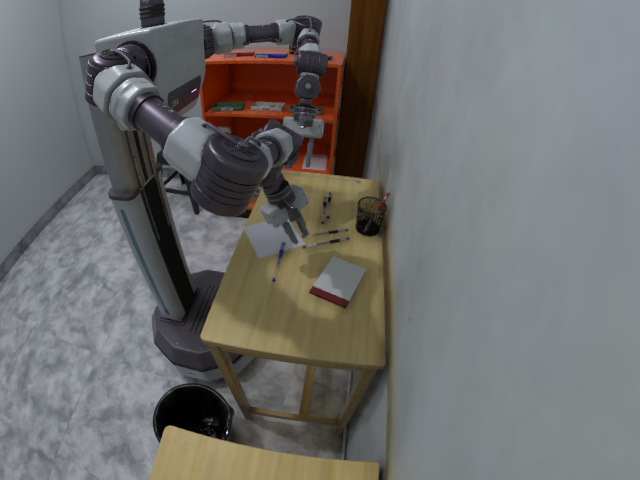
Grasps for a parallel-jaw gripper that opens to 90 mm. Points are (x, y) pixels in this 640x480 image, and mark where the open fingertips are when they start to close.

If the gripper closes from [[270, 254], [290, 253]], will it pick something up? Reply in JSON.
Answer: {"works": true}

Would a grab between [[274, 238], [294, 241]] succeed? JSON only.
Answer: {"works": false, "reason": "misses"}

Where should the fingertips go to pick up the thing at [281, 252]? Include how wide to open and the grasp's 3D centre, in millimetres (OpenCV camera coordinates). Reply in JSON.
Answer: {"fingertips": [[270, 253], [290, 255]], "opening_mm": 60, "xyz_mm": [-114, 43, 915]}

